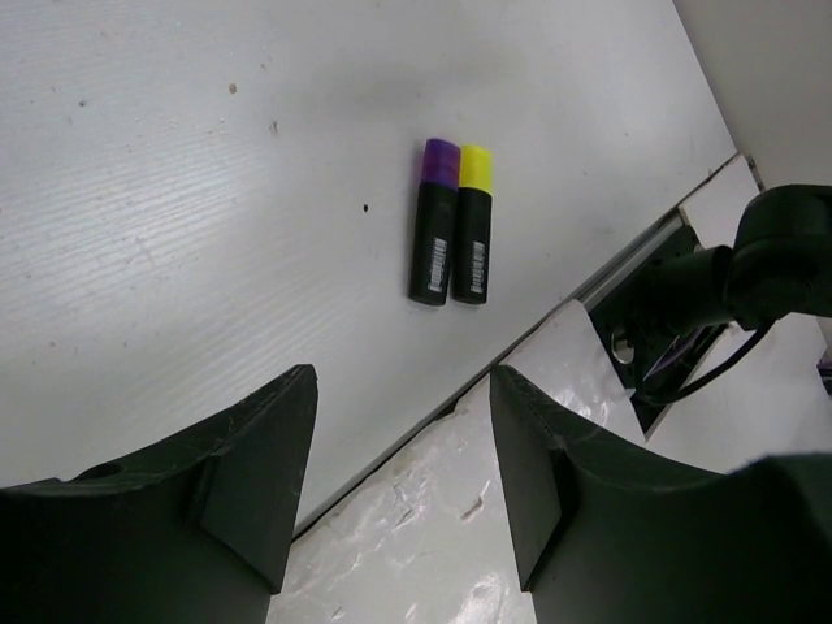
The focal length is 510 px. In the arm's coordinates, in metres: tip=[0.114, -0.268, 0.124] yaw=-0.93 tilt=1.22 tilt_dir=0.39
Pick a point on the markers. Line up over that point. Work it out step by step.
Markers: pixel (447, 221)
Spot straight below the gripper: (271, 405)
Offset right in the picture ≈ 0.096 m
Offset up in the picture ≈ 0.114 m
Picture right, in the arm's axes = (cos(yaw), sin(yaw)) = (cos(-0.93), sin(-0.93)) = (0.598, -0.802)
Picture up, in the arm's axes = (-sin(yaw), cos(yaw)) = (0.802, 0.598)
Move = offset right × picture right + offset up × picture up = 0.096 × (0.598, -0.802) + 0.114 × (0.802, 0.598) = (0.149, -0.009) m
Target = tip + move = (0.114, -0.268) + (0.149, -0.009) = (0.263, -0.277) m
Distance to move = √(0.149² + (-0.009)²) = 0.149 m
Lined up before the move (within 0.02 m)? 0.149 ≥ 0.02, so no
